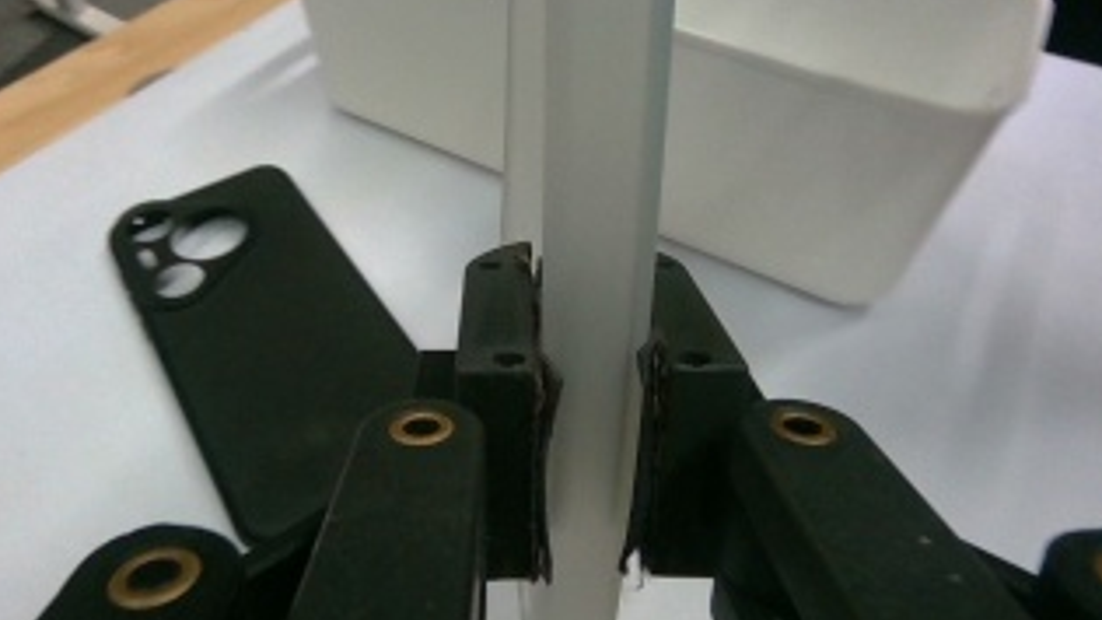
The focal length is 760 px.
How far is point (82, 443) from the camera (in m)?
0.250
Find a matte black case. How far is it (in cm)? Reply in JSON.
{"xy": [264, 338], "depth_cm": 26.7}
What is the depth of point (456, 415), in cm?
7.4
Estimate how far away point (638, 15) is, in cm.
6.4
